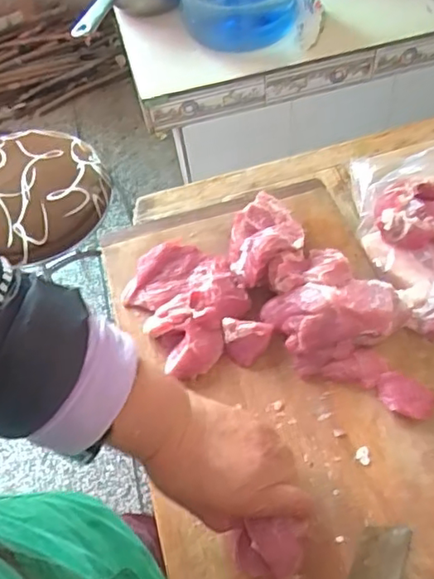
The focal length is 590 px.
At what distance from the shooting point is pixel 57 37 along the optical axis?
1872mm

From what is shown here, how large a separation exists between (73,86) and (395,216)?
5.144 feet

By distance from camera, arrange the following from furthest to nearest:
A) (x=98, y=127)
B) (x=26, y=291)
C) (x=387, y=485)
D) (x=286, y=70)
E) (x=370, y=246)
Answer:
(x=98, y=127)
(x=286, y=70)
(x=370, y=246)
(x=387, y=485)
(x=26, y=291)

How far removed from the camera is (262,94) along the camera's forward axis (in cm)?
96.3

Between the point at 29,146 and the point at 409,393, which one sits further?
the point at 29,146

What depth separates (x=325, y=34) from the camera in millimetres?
951

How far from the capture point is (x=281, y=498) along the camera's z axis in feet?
1.35

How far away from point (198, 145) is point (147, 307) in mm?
553

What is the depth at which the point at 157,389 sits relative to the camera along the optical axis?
395mm

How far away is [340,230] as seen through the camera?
1.923 feet

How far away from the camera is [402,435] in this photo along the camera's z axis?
1.568 feet

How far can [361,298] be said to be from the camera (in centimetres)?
49.2

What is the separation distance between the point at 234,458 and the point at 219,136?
2.386 ft

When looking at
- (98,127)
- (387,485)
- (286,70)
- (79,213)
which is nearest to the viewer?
(387,485)

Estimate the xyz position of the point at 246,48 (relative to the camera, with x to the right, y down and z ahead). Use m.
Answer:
(0.049, -0.408, 0.963)

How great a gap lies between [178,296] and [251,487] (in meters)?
0.19

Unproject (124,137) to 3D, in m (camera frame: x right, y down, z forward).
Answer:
(-0.283, -0.465, 1.789)

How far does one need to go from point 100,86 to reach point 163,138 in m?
0.33

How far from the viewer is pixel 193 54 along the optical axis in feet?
3.23

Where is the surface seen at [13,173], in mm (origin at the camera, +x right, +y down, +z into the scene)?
(-367, -211, 1074)

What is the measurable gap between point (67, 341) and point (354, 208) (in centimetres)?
39.0

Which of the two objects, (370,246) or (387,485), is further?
(370,246)
